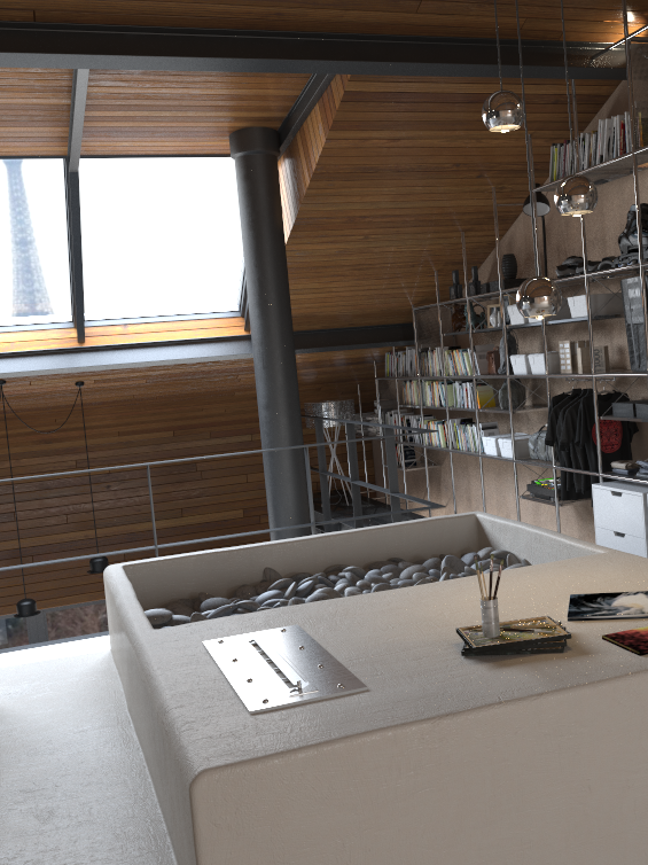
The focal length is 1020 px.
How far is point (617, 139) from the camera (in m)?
5.591
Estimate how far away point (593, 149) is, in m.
5.764
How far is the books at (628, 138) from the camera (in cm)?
551.1
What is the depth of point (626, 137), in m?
5.519
